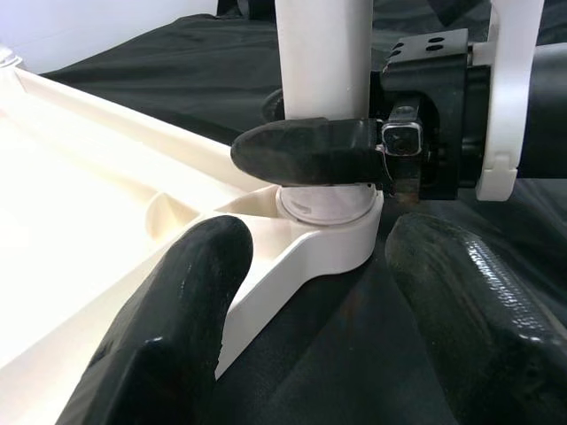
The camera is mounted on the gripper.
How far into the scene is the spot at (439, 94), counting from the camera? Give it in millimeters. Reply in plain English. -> Looking through the camera, the spot at (439, 94) is about 113 millimeters away.
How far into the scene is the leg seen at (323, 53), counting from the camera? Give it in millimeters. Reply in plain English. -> Looking through the camera, the leg seen at (323, 53) is about 120 millimeters away.
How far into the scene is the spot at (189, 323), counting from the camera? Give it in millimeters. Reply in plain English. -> Looking through the camera, the spot at (189, 323) is about 60 millimeters away.
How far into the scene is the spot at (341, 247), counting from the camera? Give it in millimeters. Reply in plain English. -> Looking through the camera, the spot at (341, 247) is about 159 millimeters away.
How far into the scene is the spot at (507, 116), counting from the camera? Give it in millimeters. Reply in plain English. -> Looking through the camera, the spot at (507, 116) is about 105 millimeters away.
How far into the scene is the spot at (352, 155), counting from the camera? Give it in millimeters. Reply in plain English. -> Looking through the camera, the spot at (352, 155) is about 116 millimeters away.
